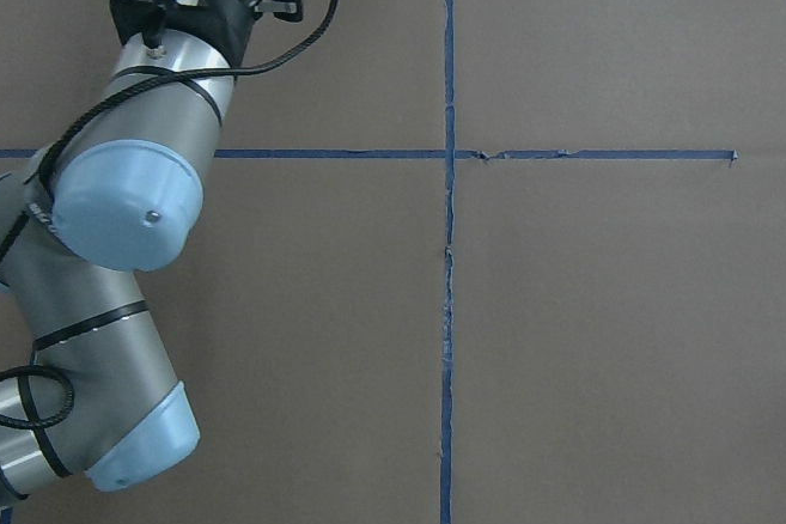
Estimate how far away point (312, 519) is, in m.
0.76
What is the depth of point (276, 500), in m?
0.77
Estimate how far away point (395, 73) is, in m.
0.93
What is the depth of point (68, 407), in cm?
53.3
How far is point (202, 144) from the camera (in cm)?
52.8
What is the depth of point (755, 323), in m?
0.83
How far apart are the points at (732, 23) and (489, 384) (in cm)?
50.6
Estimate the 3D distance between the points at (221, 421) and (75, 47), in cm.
46.5
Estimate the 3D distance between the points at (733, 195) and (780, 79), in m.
0.16
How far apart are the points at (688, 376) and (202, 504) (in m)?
0.47
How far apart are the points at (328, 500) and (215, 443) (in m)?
0.12
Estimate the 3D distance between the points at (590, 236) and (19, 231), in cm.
53.0
